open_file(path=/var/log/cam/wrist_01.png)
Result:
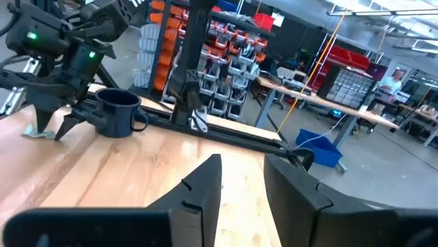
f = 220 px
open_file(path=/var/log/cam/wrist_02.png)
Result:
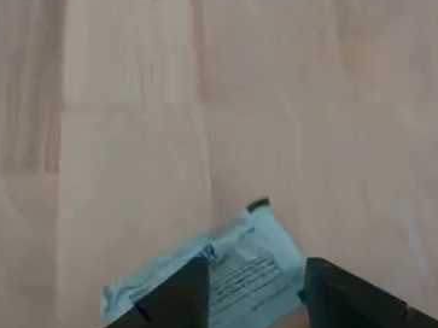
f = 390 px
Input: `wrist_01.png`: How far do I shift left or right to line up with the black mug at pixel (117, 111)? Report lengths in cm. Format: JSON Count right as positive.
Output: {"right_cm": -23.6}
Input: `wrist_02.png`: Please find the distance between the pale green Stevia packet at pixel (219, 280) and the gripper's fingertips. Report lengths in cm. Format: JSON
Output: {"value_cm": 1.1}
